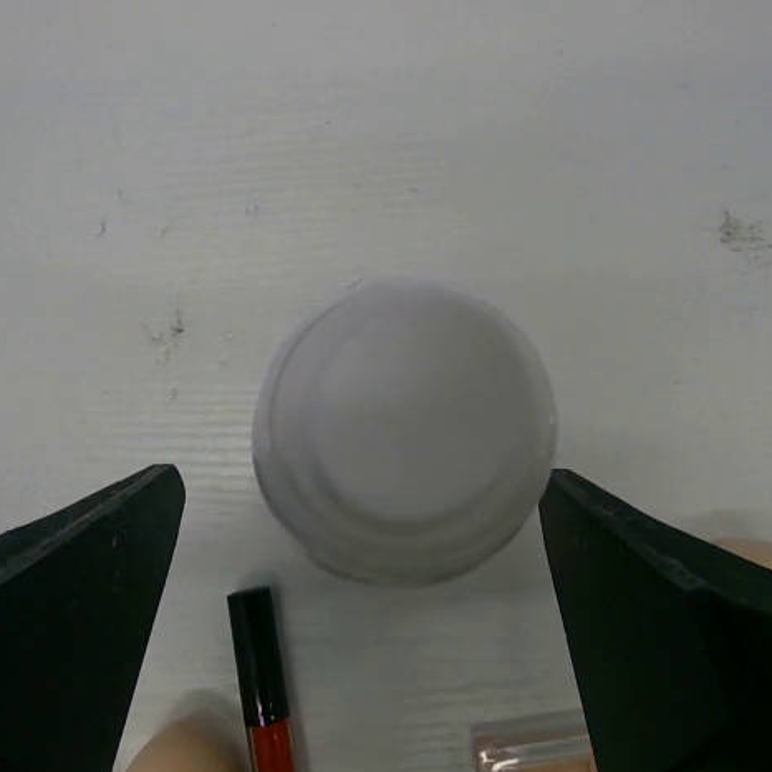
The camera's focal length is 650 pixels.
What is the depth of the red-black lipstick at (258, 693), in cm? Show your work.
Physical size: about 1.3 cm
Edges: (240, 696), (286, 689)
Apparent size = sqrt((286 - 240)^2 + (696 - 689)^2) = 47 px
Distance = focal length * physical size / apparent size = 650 * 1.3 / 47 = 18.0 cm
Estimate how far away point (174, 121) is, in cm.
22.1
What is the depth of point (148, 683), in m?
0.20
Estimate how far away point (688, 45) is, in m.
0.23
